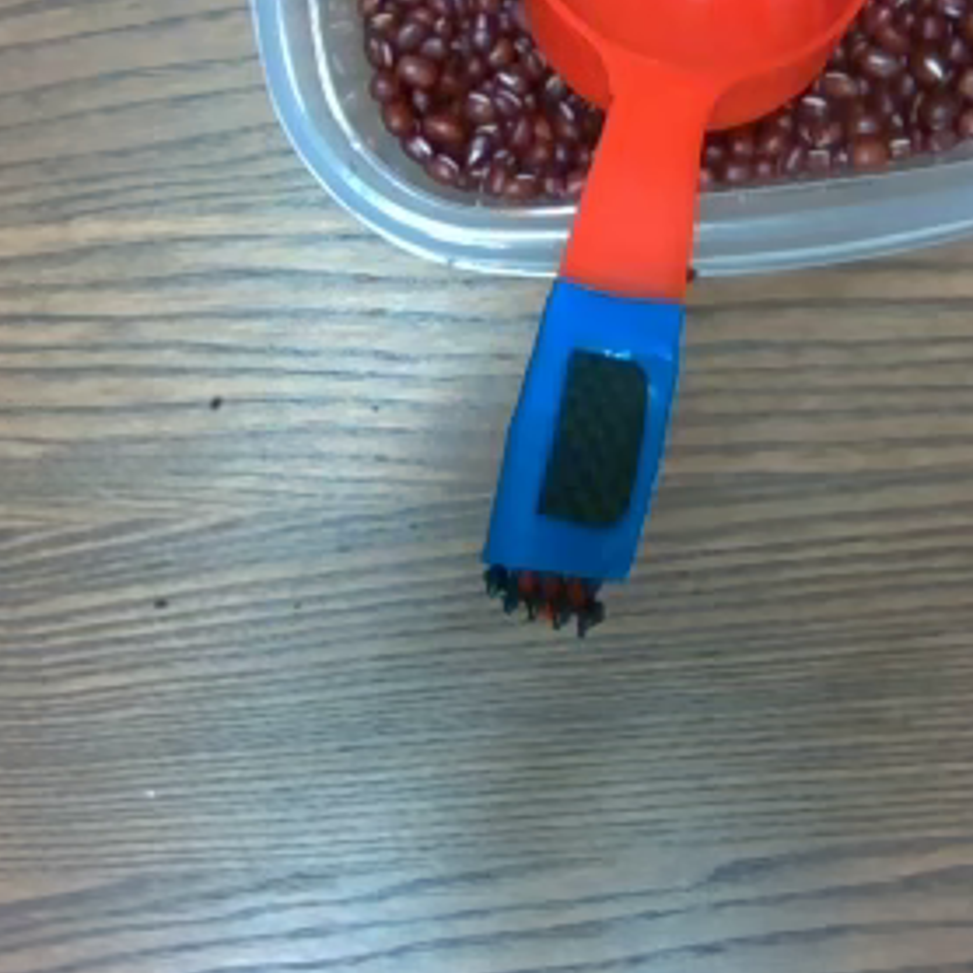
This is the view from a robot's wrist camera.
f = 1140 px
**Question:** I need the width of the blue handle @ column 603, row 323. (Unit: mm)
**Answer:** 22

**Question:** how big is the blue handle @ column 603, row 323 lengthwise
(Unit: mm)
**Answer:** 43

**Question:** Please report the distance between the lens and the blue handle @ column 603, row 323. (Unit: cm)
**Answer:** 18

